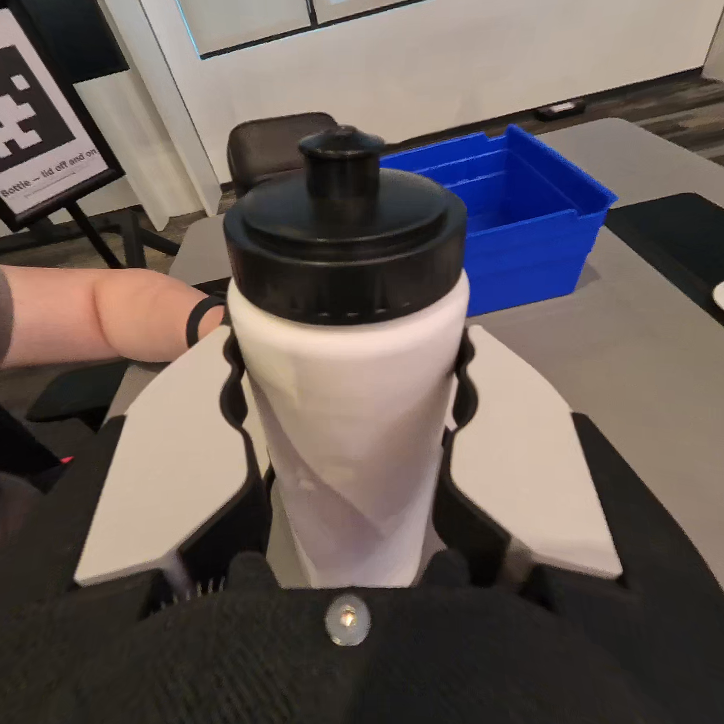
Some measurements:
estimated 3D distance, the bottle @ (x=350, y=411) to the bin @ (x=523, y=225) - 0.28 meters
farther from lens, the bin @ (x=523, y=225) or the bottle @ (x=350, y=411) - The bin
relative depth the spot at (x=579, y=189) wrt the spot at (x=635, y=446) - 0.07 meters
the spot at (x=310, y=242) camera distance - 0.08 meters
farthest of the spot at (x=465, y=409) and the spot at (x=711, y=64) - The spot at (x=711, y=64)
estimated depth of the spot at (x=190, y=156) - 2.32 meters
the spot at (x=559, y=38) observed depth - 2.37 meters
